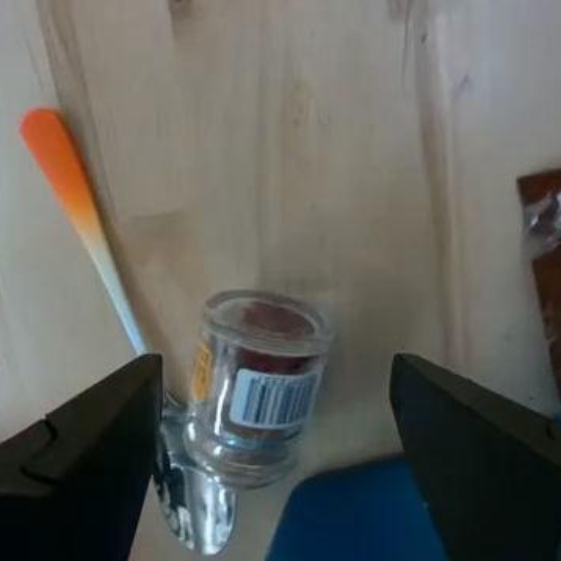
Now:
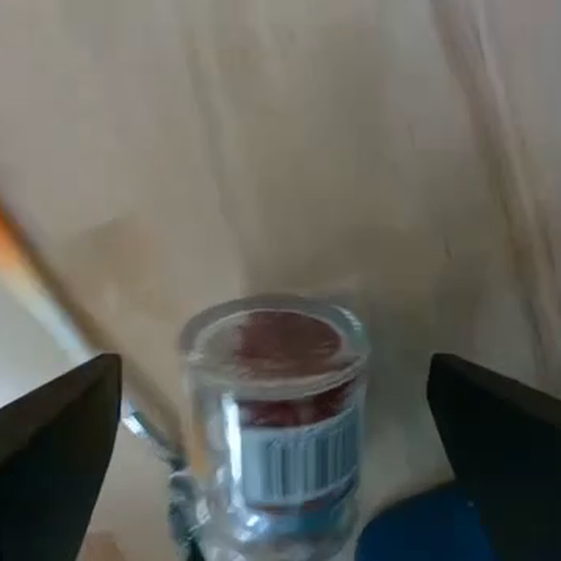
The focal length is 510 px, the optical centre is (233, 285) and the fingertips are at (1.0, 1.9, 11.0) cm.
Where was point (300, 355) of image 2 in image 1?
[286, 330]
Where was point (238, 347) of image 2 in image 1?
[243, 318]
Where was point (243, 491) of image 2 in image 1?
[225, 415]
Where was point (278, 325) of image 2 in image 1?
[273, 312]
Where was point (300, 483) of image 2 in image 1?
[268, 415]
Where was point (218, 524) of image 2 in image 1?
[200, 440]
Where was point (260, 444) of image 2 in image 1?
[249, 380]
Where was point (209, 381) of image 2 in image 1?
[220, 333]
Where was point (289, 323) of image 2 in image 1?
[280, 312]
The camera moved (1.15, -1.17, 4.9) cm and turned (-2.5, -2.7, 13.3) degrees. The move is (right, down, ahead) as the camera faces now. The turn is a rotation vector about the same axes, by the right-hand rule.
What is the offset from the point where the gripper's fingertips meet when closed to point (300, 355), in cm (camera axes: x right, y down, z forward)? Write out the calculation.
Same point in image 1: (286, 330)
Lens distortion: small
Without the rotation = (286, 330) rotated by (2.5, 2.7, -13.3) degrees = (316, 292)
Parallax in y = 292 - 355 = -63 px
Pixels from centre = 292 - 285 = 7 px
Depth = (focal length · move down - pixels from centre · move ahead) / parallax = (510 · (-1.17) - 7 · 4.9) / (-63) = (-596.7 - 34.3) / (-63) = -631 / (-63) = 10.0 cm
Right of the camera = (x - centre x) · depth / focal length = (300 - 233) · 10.0 / 510 = 1.3 cm
Down from the camera = (y - centre y) · depth / focal length = (355 - 285) · 10.0 / 510 = 1.4 cm
From the fingertips = (right, down, depth) - fingertips = (1.3, 1.4, 10.0) - (1.0, 1.9, 11.0) = (0.3, -0.5, -1.0) cm
If I closed now, would that point be between the fingertips? yes
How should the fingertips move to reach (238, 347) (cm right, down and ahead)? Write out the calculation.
Same point in image 1: (243, 318)
Lens distortion: small
Without the rotation = (243, 318) rotated by (2.5, 2.7, -13.3) degrees = (272, 290)
Parallax in y = 290 - 347 = -57 px
Pixels from centre = 290 - 285 = 5 px
Depth = (focal length · move down - pixels from centre · move ahead) / parallax = (510 · (-1.17) - 5 · 4.9) / (-57) = (-596.7 - 24.5) / (-57) = -621.2 / (-57) = 10.9 cm
Right of the camera = (x - centre x) · depth / focal length = (238 - 233) · 10.9 / 510 = 0.1 cm
Down from the camera = (y - centre y) · depth / focal length = (347 - 285) · 10.9 / 510 = 1.3 cm
From the fingertips = (right, down, depth) - fingertips = (0.1, 1.3, 10.9) - (1.0, 1.9, 11.0) = (-0.9, -0.6, -0.1) cm
If I closed now, would that point be between the fingertips? yes
